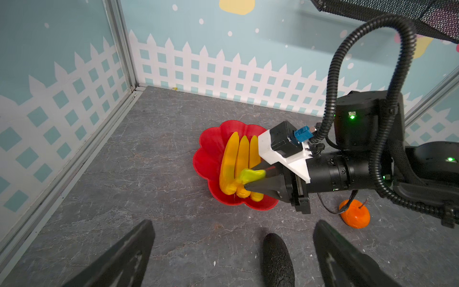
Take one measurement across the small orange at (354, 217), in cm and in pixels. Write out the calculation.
Physical span ≈ 5.7 cm
Edges: (348, 225), (365, 206)
Apparent span = √((365 - 348)² + (225 - 206)²) = 25 px
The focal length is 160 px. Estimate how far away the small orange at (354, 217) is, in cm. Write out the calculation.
Distance from the camera = focal length × physical span / apparent span = 160 × 5.7 / 25 = 36.5 cm
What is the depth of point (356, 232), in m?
0.379
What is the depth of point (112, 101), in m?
0.550
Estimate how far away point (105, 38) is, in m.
0.480
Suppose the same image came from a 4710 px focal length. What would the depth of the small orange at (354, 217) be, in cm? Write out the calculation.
Distance from the camera = focal length × physical span / apparent span = 4710 × 5.7 / 25 = 1073.9 cm
